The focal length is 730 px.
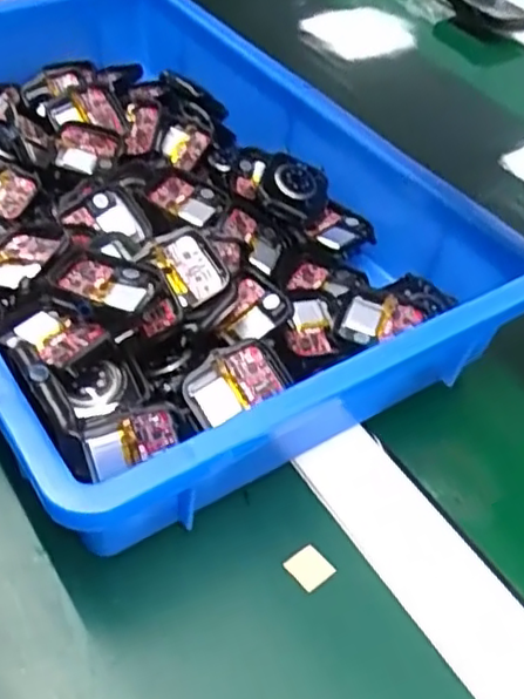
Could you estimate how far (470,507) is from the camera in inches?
12.99

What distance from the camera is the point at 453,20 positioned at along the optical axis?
74.4 centimetres

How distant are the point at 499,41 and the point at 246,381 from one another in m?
0.547

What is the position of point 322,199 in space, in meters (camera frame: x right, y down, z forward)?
(0.033, -0.083, 0.421)

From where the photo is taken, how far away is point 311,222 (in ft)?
1.347

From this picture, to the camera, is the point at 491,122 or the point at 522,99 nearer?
the point at 522,99

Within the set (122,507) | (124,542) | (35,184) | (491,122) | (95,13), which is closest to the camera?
(122,507)

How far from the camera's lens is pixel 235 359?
299mm

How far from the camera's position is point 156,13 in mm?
526

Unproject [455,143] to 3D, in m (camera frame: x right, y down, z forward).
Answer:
(0.348, -0.369, 1.378)

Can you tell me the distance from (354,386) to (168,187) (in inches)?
7.24

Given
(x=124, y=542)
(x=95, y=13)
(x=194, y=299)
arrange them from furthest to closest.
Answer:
(x=95, y=13), (x=194, y=299), (x=124, y=542)

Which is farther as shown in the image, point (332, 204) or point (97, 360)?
point (332, 204)

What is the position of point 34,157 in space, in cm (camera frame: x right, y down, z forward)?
(-12.9, -10.7, 41.3)

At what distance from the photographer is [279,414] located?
268 mm

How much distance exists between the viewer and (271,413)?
0.873 ft

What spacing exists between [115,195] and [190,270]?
0.253 ft

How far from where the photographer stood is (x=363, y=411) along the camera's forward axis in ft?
1.088

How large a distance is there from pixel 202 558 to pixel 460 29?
628 millimetres

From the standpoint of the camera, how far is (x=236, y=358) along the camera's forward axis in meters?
0.299

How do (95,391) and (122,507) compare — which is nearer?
(122,507)

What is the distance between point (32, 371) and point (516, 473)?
0.239 metres

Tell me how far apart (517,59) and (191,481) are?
61.5 cm
